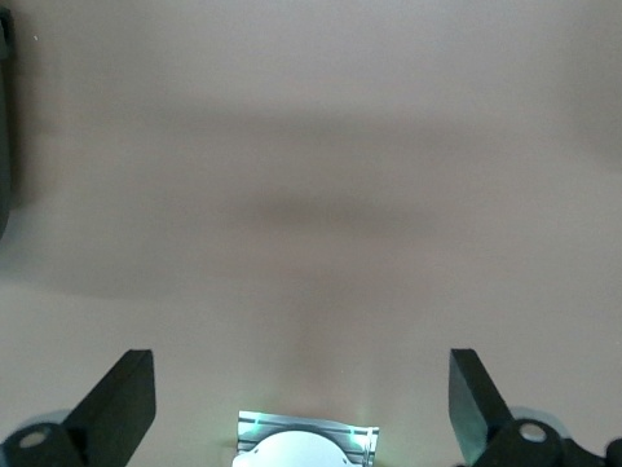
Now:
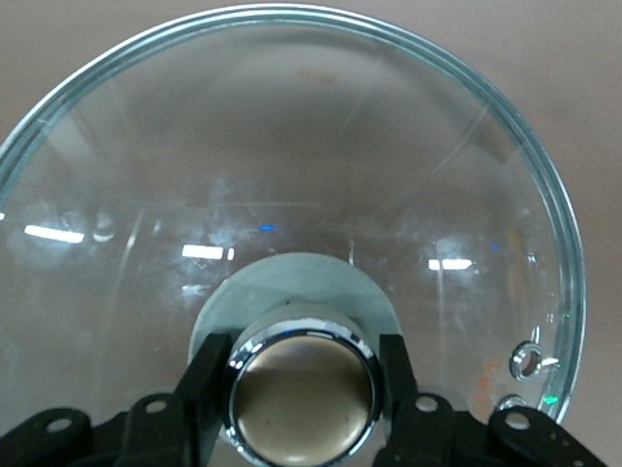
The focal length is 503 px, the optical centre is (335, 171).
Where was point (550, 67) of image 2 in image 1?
[454, 31]
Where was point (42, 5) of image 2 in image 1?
[218, 9]
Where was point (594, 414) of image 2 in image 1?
[493, 215]
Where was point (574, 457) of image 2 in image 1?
on the gripper
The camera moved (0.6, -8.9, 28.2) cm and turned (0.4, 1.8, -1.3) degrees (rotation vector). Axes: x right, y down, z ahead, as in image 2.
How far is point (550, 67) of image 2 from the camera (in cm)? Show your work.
In image 1: (454, 31)
Lens distortion: small
With the camera's turn undone = (454, 31) rotated by (-0.4, -1.8, 1.3) degrees = (440, 38)
Parallax in x = 440 - 550 = -110 px
Pixels from centre = 440 - 335 = 105 px
Depth = (focal length * move right - pixels from centre * move ahead) / parallax = (503 * 0.6 - 105 * 28.2) / (-110) = (301.8 - 2961) / (-110) = -2659.2 / (-110) = 24.2 cm
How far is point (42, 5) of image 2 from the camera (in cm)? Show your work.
In image 1: (218, 9)
Lens distortion: small
With the camera's turn undone = (218, 9) rotated by (-0.4, -1.8, 1.3) degrees = (205, 9)
Parallax in x = 205 - 42 = 163 px
Pixels from centre = 205 - 335 = -130 px
Depth = (focal length * move right - pixels from centre * move ahead) / parallax = (503 * 0.6 - (-130) * 28.2) / 163 = (301.8 - (-3666)) / 163 = 3967.8 / 163 = 24.3 cm
